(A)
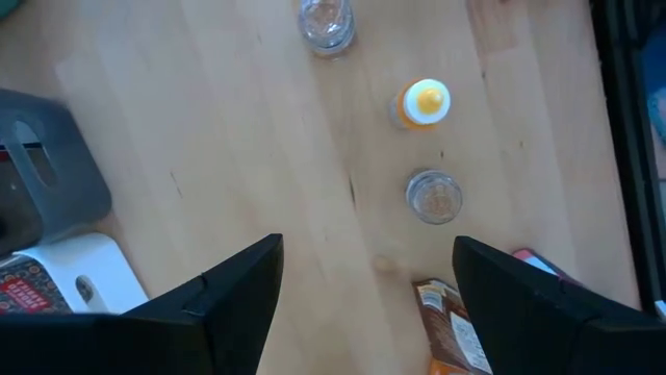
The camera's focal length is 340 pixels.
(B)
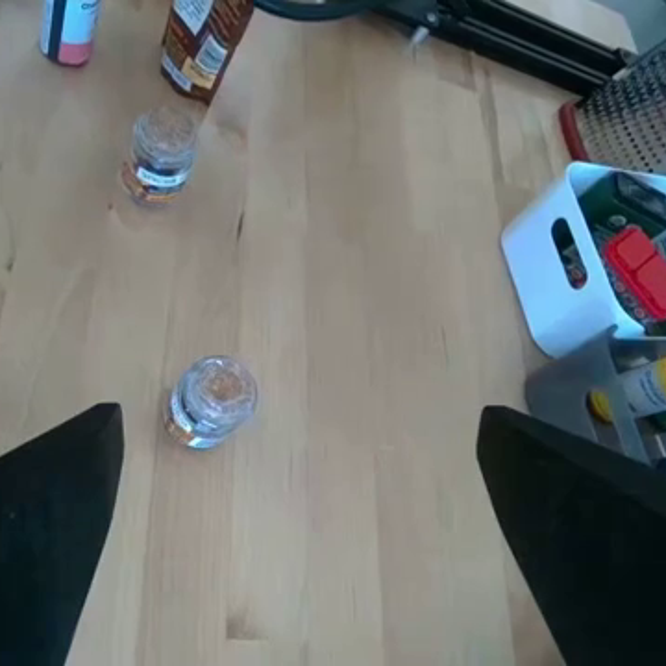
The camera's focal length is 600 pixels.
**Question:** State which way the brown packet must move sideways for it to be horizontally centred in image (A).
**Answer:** Left.

